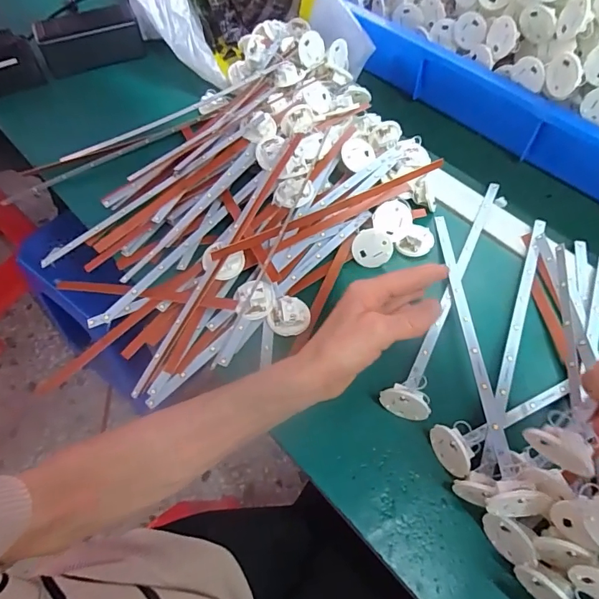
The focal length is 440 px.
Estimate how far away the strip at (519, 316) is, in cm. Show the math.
Edges: (539, 220), (500, 408)
True size ≈ 17.5 cm
Size in pixels = sqrt((539 - 500)^2 + (408 - 220)^2) = 192 px
Distance = focal length * true size / size in pixels = 440 * 17.5 / 192 = 40.1 cm
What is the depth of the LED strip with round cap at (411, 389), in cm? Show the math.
Edges: (498, 187), (383, 407)
True size ≈ 23.1 cm
Size in pixels = sqrt((498 - 383)^2 + (407 - 187)^2) = 248 px
Distance = focal length * true size / size in pixels = 440 * 23.1 / 248 = 41.0 cm
